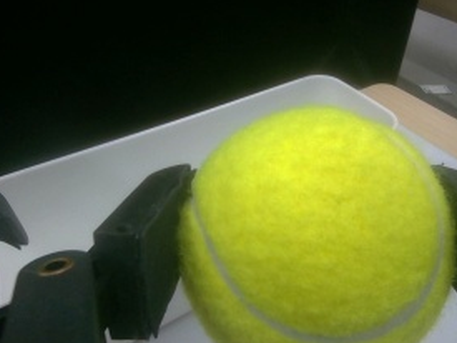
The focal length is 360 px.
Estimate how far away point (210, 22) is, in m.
1.151
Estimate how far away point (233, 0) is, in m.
1.142
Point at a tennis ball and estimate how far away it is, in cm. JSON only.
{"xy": [314, 235], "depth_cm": 7.2}
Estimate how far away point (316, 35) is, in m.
1.396
